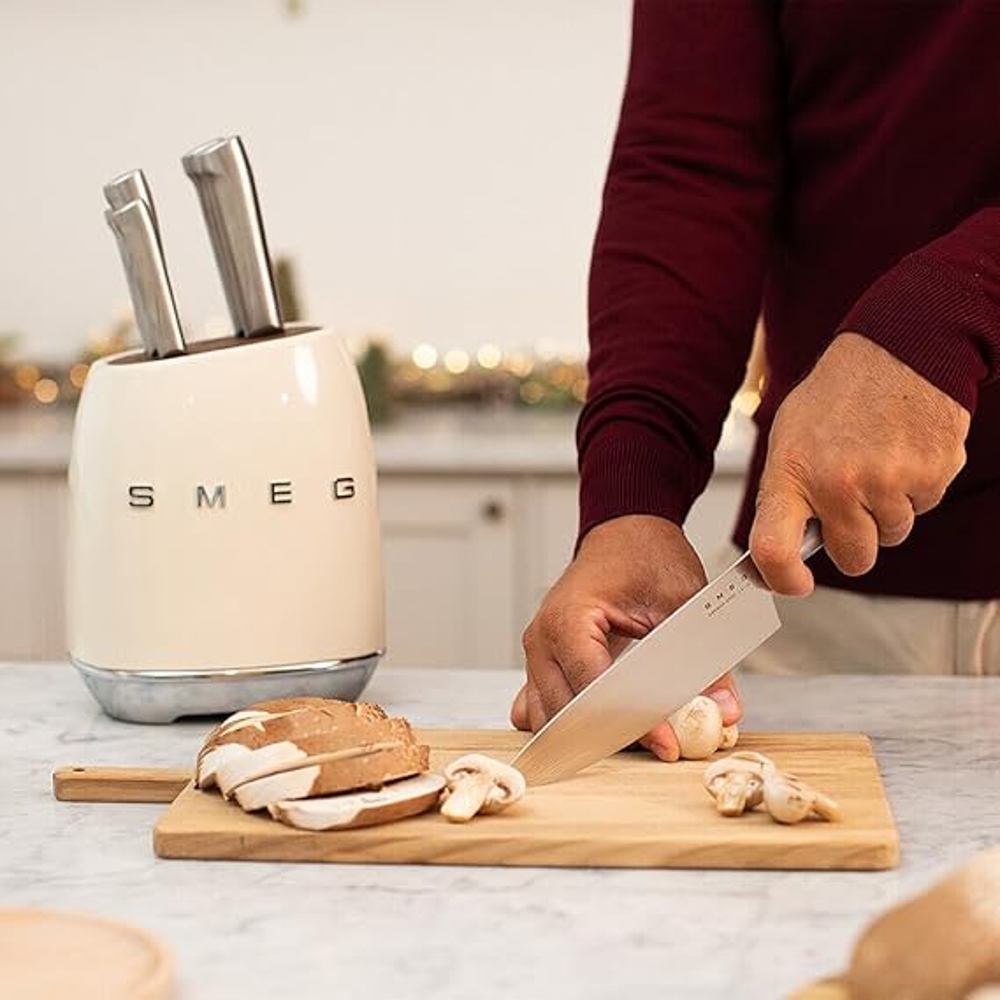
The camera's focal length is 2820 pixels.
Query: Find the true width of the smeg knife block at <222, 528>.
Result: 0.20 meters
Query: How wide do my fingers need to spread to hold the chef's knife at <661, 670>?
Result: 0.05 meters
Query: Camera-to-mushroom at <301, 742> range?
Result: 1.54 meters
